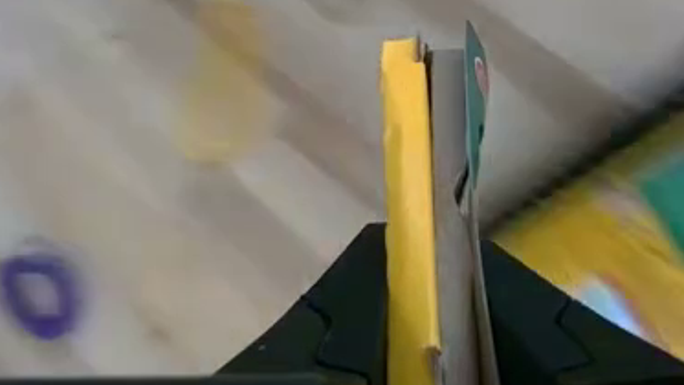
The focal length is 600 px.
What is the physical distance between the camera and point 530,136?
23.7 cm

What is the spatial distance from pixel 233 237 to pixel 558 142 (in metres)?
0.157

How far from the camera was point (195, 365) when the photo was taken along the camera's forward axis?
30.7 centimetres

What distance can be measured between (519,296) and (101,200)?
0.957 feet

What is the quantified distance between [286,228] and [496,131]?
0.106 metres

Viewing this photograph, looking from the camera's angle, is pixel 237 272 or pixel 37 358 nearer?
pixel 237 272

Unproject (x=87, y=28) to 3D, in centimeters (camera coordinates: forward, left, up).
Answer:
(32.6, 13.8, 8.9)

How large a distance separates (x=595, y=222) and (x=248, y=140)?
0.524ft

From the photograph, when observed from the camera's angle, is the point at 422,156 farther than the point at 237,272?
No

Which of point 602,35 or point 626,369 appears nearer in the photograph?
point 626,369

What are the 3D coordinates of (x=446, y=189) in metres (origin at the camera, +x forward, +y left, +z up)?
(0.080, -0.014, 0.000)

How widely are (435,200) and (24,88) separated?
0.333 m

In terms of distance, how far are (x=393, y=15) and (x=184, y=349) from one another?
19.3 centimetres

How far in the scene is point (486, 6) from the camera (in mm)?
242

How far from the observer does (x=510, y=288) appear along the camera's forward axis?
7.9 cm

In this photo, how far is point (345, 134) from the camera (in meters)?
0.269

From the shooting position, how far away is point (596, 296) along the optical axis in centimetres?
21.7

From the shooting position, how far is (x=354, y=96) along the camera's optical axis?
26.7cm

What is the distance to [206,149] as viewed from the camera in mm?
299

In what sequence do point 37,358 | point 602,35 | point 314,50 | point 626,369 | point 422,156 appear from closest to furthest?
1. point 626,369
2. point 422,156
3. point 602,35
4. point 314,50
5. point 37,358

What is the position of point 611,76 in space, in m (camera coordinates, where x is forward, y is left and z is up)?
(0.224, -0.105, 0.045)

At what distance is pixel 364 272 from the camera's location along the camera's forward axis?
0.084 meters

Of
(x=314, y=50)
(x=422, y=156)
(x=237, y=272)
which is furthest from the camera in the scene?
(x=237, y=272)
